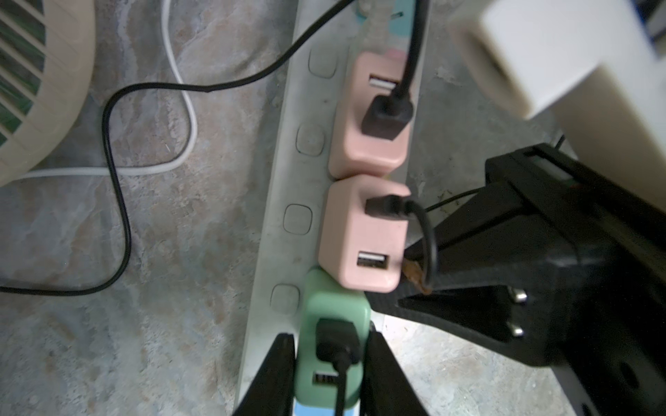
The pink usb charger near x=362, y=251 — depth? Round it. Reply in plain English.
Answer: 0.09 meters from the camera.
